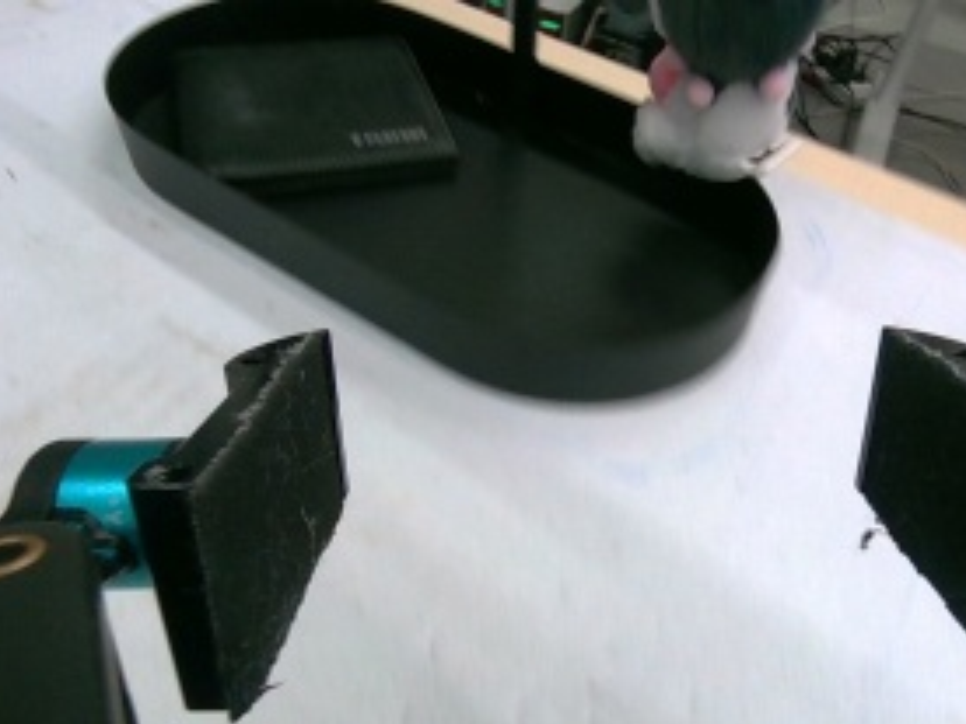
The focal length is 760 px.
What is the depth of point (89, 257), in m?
0.28
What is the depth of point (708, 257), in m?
0.31
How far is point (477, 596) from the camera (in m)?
0.21
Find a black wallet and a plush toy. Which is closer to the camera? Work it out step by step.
Black wallet: at (309, 113), depth ~ 33.0 cm
Plush toy: at (715, 113), depth ~ 27.4 cm
Depths: 27.4 < 33.0
Answer: plush toy
